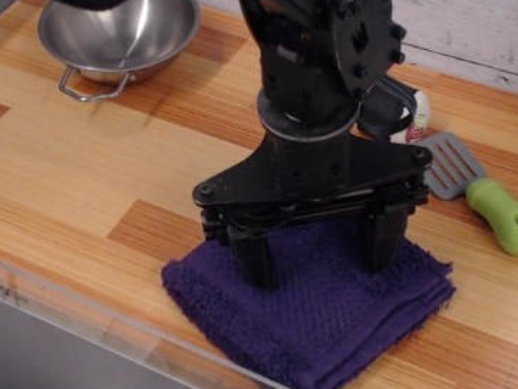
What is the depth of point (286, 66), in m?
0.316
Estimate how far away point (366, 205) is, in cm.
38.8
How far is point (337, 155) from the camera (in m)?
0.350
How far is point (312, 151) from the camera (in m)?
0.345
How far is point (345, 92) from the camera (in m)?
0.323
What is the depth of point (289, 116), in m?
0.334
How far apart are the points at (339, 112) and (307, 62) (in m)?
0.035
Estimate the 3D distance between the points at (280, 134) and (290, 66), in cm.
2.9
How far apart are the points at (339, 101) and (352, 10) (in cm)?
4.9
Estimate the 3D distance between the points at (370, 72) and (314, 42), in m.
0.025
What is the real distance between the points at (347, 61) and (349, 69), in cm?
0.5
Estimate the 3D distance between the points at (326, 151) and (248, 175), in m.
0.044
